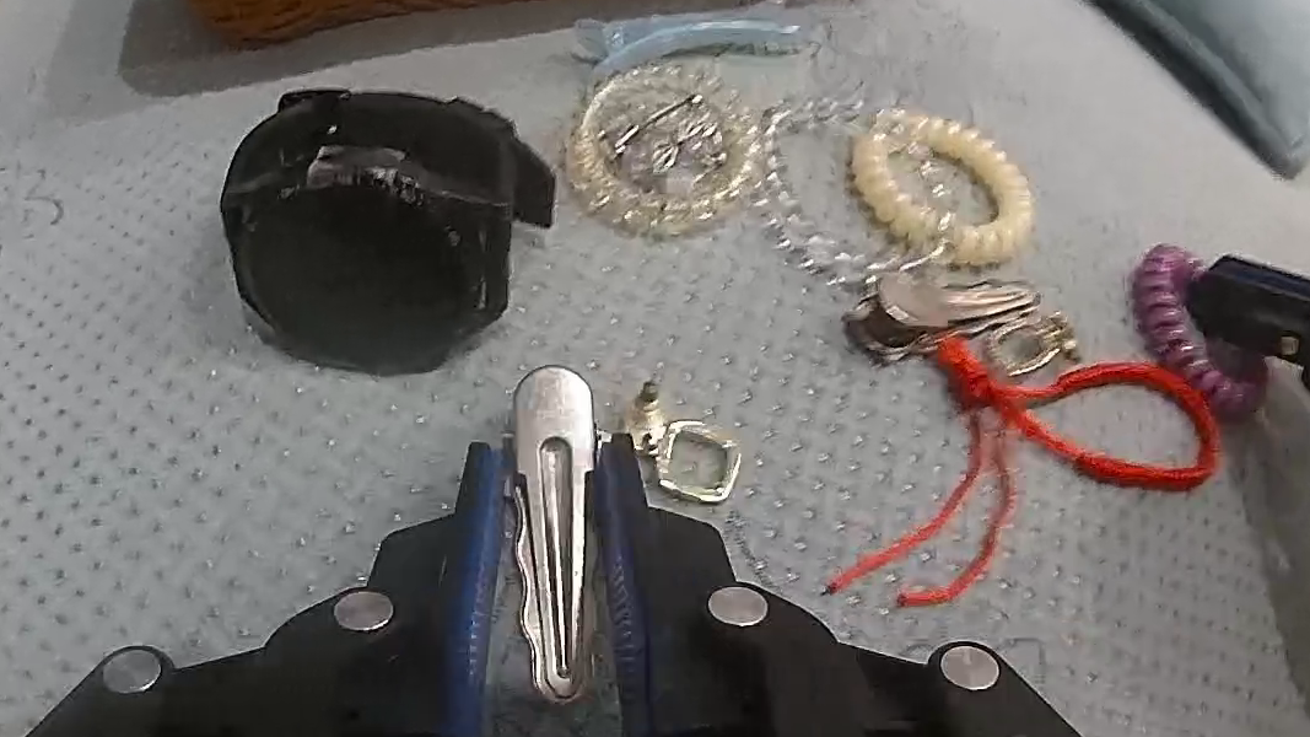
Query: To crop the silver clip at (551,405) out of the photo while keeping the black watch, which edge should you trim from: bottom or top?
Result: bottom
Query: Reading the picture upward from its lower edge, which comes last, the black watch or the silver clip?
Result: the black watch
